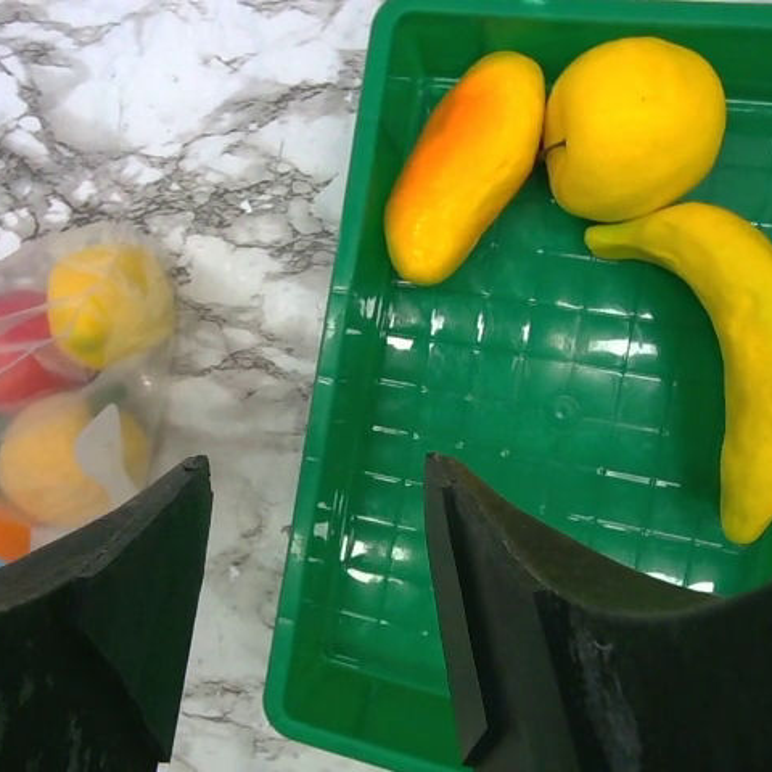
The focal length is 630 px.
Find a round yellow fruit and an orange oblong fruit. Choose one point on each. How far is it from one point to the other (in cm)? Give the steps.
Round yellow fruit: at (632, 126), depth ~ 25.8 cm
Orange oblong fruit: at (464, 163), depth ~ 29.2 cm
Gap in the image plane ~ 6.4 cm
Depth gap = 29.2 - 25.8 = 3.4 cm
Distance = sqrt(gap in the image plane**2 + depth gap**2) = sqrt(6.4**2 + 3.4**2) = 7.2 cm
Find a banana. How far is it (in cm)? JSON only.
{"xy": [759, 362], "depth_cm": 25.6}
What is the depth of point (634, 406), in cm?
33.1
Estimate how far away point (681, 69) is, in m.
0.257
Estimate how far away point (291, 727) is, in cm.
32.0
